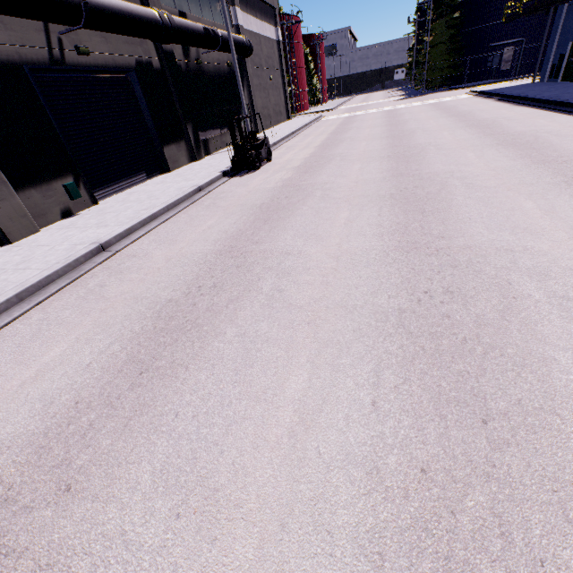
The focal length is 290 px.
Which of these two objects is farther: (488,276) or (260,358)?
(488,276)

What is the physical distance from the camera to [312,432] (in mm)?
2662

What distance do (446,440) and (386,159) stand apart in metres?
11.0

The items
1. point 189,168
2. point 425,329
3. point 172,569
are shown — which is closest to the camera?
point 172,569

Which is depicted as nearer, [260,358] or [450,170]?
[260,358]

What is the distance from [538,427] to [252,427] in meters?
2.49

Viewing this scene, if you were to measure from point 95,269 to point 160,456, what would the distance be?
548cm

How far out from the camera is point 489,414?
2545 mm

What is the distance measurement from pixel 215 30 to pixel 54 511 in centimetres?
2205

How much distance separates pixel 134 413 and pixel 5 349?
3.14m

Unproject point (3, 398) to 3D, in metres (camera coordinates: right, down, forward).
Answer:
(-3.62, 1.43, 3.66)

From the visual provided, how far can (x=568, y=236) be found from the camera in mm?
4695

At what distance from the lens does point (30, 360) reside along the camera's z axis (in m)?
4.22

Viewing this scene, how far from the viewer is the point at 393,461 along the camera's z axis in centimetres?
236

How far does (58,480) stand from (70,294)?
166 inches

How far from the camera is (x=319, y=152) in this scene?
14727 mm

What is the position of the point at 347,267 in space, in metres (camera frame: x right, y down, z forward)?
(1.07, -0.34, 4.99)

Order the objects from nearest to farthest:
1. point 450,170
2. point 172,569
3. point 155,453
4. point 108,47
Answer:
point 172,569
point 155,453
point 450,170
point 108,47

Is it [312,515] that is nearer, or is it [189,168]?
[312,515]

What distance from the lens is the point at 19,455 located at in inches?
116

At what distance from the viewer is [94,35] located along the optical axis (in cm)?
1115

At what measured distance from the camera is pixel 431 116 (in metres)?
19.2

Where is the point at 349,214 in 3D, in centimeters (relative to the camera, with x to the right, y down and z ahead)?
(155, -177, 702)
